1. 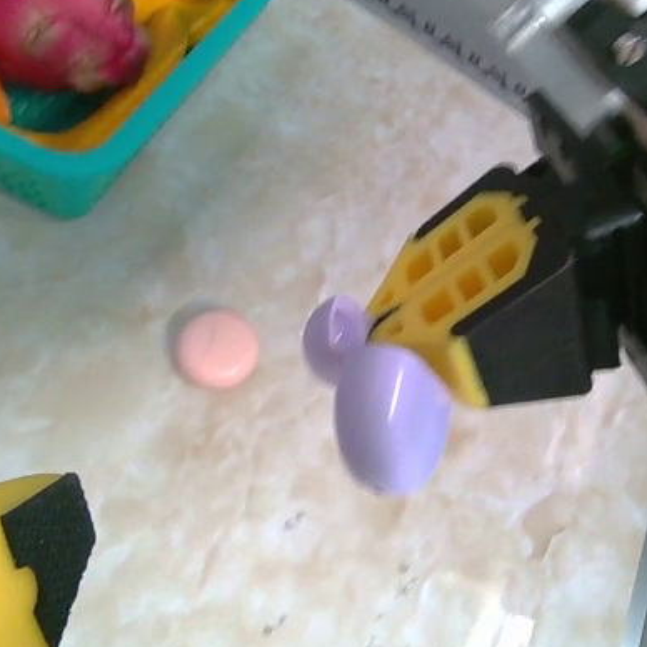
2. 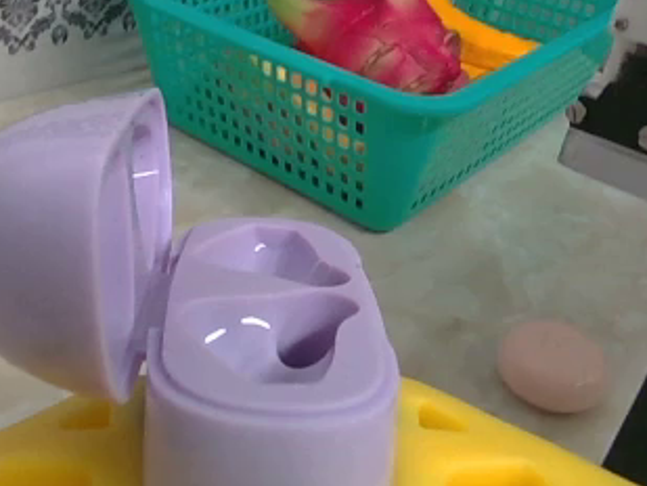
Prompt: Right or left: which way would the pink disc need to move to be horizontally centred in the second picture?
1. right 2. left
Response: 2. left

